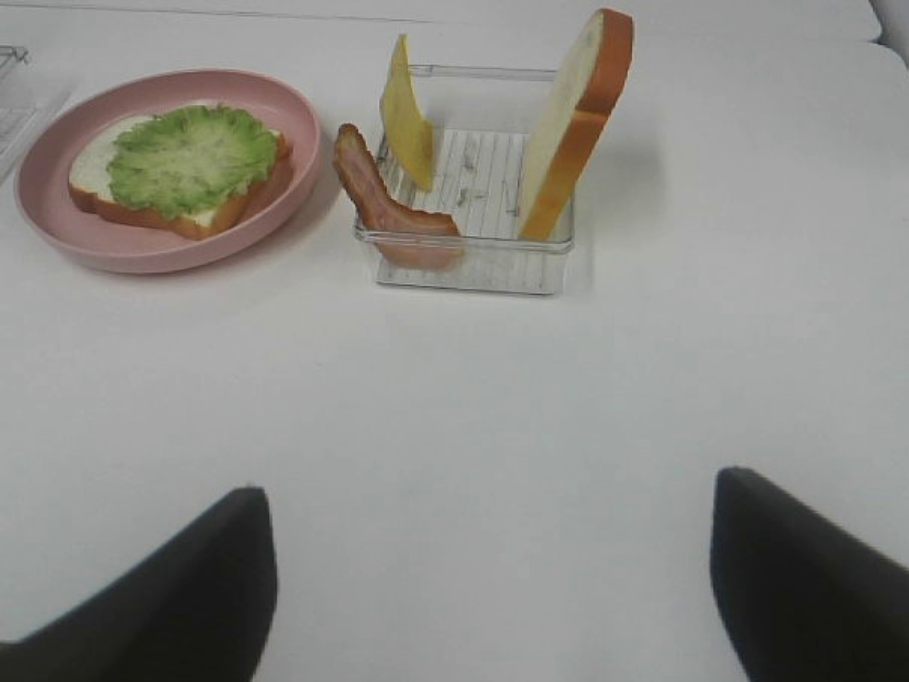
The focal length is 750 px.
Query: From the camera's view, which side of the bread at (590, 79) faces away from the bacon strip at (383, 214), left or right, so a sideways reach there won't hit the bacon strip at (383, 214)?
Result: Right
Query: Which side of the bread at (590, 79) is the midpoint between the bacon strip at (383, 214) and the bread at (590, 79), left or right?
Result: Left
